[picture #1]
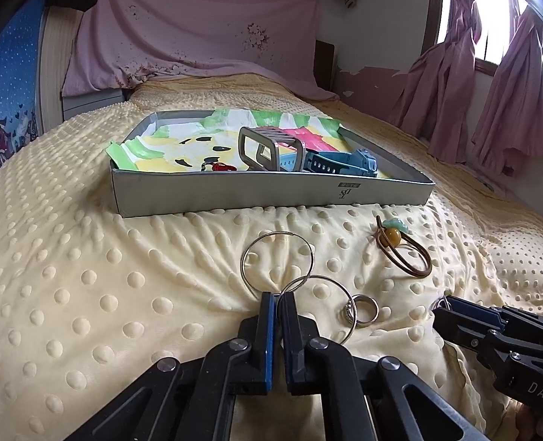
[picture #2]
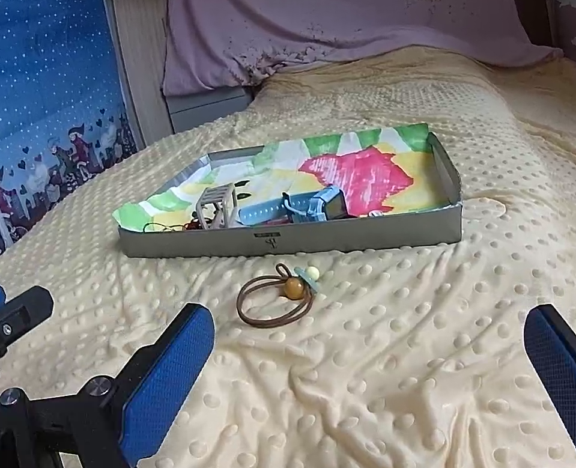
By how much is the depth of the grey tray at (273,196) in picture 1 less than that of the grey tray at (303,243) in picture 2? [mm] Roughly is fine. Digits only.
142
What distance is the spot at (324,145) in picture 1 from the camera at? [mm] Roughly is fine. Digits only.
379
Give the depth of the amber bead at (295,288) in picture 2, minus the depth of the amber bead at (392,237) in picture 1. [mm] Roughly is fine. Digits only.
104
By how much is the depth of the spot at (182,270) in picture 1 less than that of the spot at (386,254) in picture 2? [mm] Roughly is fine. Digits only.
167
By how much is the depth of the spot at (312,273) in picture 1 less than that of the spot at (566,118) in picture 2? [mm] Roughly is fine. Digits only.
499
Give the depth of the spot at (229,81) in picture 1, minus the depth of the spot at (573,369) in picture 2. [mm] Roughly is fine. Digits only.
1013
